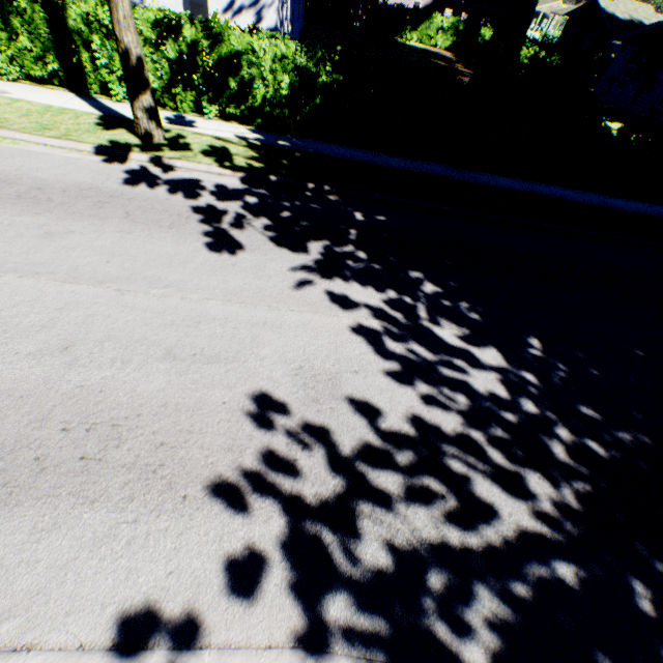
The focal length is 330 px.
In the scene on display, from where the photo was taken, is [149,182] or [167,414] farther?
[149,182]

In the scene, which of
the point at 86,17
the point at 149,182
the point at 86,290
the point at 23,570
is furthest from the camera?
the point at 86,17

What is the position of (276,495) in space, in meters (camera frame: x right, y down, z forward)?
(-0.60, 1.78, 3.60)

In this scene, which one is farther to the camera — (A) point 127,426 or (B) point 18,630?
(A) point 127,426

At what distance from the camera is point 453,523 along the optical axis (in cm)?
370

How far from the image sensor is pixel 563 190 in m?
11.5

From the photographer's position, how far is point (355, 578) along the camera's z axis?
3219 millimetres

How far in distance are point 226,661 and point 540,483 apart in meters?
3.89

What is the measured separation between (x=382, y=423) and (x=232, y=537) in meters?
2.16

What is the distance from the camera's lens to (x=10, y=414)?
367 centimetres

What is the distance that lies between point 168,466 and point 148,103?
8.46m

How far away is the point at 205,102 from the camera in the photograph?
32.0 ft

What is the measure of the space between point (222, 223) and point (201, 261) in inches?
52.1

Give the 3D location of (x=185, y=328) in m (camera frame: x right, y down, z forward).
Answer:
(-2.13, -0.04, 4.85)

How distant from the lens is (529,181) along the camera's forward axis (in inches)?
450

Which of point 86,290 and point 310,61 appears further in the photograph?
point 310,61

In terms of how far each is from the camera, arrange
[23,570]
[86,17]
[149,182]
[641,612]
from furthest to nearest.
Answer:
[86,17] → [149,182] → [641,612] → [23,570]

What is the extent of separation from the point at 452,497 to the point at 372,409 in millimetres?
1379

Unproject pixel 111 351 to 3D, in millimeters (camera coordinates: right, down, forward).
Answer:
(-2916, 268, 4391)

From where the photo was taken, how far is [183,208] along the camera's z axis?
6891mm

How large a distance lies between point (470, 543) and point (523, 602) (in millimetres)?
648

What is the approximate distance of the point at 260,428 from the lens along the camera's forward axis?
4.06m

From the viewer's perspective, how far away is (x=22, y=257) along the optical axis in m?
5.21
